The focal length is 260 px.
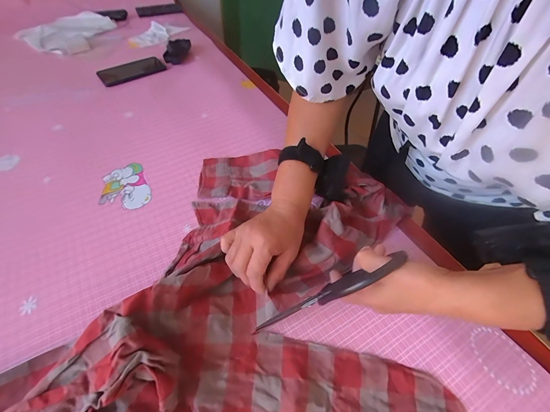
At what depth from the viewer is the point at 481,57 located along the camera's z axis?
20.0cm

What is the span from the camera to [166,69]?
75.2cm

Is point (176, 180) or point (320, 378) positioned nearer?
point (320, 378)

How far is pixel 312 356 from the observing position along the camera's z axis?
319mm

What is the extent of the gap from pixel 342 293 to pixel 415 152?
0.907ft

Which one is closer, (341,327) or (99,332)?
(99,332)

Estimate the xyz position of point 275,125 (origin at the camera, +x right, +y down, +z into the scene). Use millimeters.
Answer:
(2, -349, 1139)

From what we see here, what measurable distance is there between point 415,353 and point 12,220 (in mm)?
619

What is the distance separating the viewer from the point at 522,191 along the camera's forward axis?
9.54 inches

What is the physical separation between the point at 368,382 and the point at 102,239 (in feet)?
1.351

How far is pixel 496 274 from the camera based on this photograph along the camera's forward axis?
0.246 metres

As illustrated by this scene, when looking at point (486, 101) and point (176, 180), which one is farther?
point (176, 180)

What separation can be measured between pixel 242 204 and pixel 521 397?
0.426 meters

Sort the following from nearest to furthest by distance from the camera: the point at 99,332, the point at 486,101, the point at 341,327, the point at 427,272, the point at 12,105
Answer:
1. the point at 486,101
2. the point at 427,272
3. the point at 99,332
4. the point at 341,327
5. the point at 12,105

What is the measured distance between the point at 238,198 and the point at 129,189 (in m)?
0.197

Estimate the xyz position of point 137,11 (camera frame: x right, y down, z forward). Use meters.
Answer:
(-0.577, -0.816, 1.109)

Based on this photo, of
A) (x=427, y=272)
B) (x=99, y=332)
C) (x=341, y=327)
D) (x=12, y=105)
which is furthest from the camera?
(x=12, y=105)

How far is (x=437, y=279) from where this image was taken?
24.9cm

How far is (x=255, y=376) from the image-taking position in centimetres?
30.3

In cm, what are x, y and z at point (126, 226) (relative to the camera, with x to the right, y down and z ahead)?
(-23.4, 3.2, 41.8)

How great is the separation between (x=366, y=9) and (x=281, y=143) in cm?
88.8

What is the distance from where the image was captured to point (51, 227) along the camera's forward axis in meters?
0.418

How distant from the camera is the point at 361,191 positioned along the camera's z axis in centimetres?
41.7
